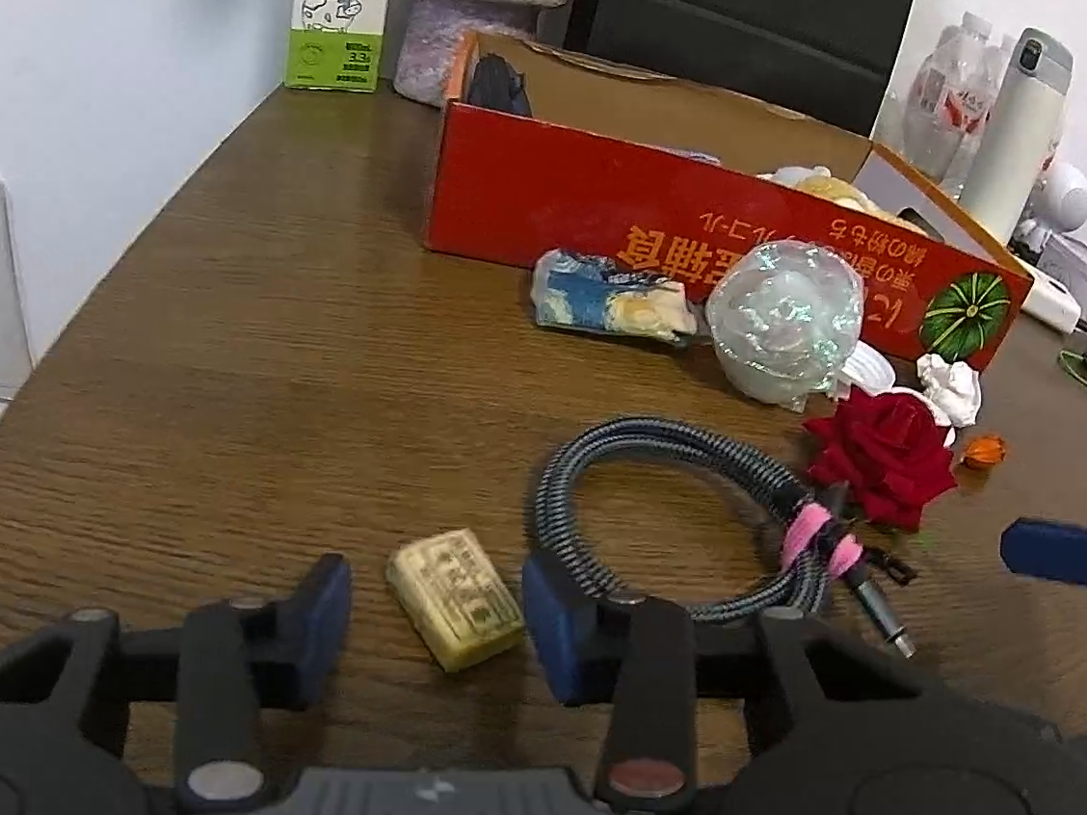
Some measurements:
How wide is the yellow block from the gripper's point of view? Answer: around 0.024 m
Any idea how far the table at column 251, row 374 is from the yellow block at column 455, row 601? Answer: around 0.115 m
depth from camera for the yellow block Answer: around 0.164 m
